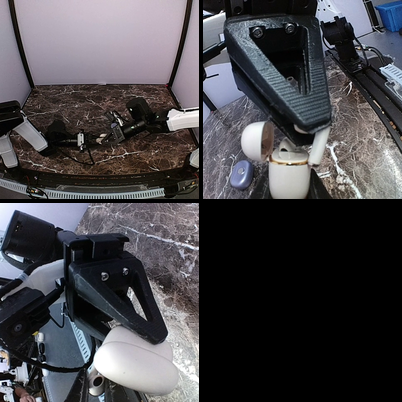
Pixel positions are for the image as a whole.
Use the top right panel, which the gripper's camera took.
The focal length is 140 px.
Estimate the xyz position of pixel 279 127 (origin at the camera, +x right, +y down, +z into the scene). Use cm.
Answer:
(-1.3, 1.5, 7.6)

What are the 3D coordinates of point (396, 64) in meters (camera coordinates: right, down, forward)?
(0.254, -0.091, 0.319)

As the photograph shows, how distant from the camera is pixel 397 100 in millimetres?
237

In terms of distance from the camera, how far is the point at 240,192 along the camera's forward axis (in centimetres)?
21.2

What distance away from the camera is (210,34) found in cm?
8.9

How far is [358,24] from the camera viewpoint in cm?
58.3

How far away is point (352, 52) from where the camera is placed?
1.342 ft

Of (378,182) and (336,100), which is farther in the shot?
(336,100)

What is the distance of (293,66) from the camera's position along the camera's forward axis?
0.352 ft

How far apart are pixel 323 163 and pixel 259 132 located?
0.591 feet

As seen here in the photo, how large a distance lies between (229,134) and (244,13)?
0.417 metres

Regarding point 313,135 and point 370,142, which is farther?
point 370,142

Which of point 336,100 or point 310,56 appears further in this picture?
point 336,100

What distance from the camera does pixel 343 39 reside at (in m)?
0.377

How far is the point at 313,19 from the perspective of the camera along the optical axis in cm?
9.1

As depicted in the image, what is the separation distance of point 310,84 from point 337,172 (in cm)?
17.3

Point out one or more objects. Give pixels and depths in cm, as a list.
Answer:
- white earbud (319, 143): 6.1 cm
- white case (287, 176): 5.7 cm

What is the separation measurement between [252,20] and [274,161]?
8.2 centimetres
